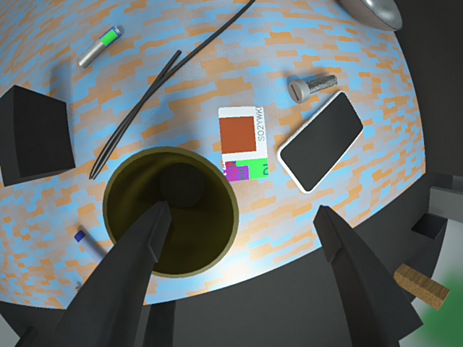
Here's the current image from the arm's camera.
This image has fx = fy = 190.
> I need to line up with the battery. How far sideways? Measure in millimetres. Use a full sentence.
The left/right displacement of the battery relative to the tool tip is 174 mm to the left.
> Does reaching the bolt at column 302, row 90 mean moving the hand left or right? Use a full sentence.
To line up with the bolt at column 302, row 90, the gripper must shift right.
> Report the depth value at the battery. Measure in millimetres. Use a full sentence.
The battery has a depth from the camera of 155 mm.
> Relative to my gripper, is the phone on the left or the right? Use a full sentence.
Measured against the claw, the phone lies right.
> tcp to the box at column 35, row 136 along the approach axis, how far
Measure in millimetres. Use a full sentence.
The axial distance from the jaws to the box is 25 mm.
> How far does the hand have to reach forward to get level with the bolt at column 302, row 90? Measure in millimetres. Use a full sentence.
Measured along the approach axis, the fingertips are short of the bolt at column 302, row 90 by 128 mm.
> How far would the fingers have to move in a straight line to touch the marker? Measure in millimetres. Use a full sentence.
The distance separating the marker from the fingertips is 214 mm.
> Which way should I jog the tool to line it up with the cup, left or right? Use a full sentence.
From the hand's current position, the cup is to the left.
